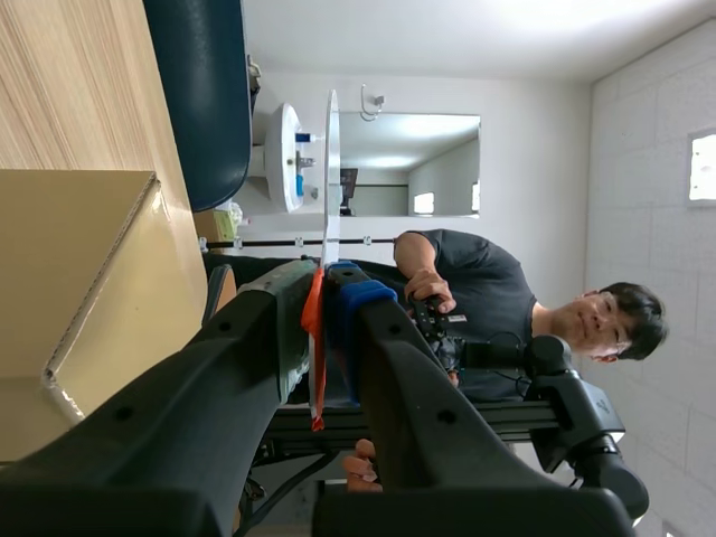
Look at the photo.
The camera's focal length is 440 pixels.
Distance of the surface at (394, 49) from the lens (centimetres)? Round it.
It's 220 cm away.
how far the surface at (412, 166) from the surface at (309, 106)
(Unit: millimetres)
roughly 919 mm
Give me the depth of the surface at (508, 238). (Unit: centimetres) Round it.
It's 262 cm away.
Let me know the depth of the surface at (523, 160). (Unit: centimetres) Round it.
Looks like 257 cm.
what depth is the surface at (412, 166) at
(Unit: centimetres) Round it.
Roughly 311 cm from the viewpoint.
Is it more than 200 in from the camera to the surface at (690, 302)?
no
